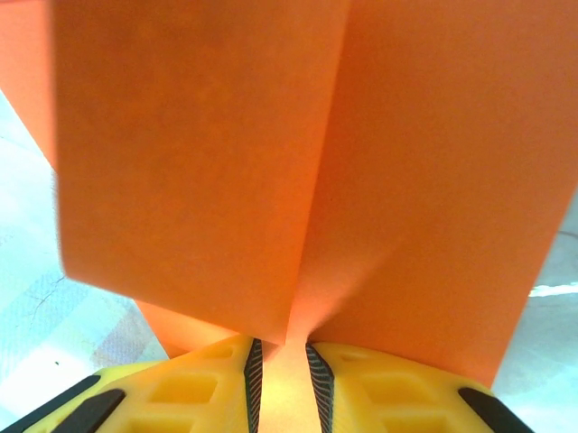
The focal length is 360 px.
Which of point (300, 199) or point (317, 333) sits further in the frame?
point (317, 333)

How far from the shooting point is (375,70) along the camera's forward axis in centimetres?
4.3

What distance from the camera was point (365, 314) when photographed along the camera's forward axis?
72mm

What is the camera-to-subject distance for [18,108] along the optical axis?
2.81 inches

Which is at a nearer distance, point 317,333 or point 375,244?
point 375,244

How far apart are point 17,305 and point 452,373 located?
0.602 feet

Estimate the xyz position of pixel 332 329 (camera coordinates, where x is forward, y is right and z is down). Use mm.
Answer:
(80, 11, 25)

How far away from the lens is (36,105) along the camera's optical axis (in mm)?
69

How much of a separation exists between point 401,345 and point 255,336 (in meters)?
0.034

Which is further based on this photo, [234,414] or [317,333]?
[317,333]

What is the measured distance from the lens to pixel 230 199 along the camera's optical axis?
2.49 inches

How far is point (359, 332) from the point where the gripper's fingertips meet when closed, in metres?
0.024

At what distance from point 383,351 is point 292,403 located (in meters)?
0.054

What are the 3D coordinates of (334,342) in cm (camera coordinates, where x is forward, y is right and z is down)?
(8.2, 1.2, 2.9)

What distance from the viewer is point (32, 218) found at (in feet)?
0.336

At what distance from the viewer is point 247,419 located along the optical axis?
2.88 inches

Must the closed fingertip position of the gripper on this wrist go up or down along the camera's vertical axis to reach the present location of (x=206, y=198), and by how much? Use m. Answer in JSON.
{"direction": "up", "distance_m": 0.039}

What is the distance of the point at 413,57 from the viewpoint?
1.60 inches

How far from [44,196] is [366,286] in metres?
0.084

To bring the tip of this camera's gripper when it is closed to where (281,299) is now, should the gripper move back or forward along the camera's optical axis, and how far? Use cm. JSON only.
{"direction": "back", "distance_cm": 1.8}

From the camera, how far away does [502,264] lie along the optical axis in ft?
0.174

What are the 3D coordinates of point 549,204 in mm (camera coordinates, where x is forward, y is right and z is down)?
(45, 34, -2)

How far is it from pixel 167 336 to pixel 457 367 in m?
0.086

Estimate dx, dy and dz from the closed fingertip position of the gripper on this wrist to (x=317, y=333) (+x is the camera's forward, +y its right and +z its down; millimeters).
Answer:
(-10, 6, -8)

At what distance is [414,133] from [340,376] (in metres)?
0.047
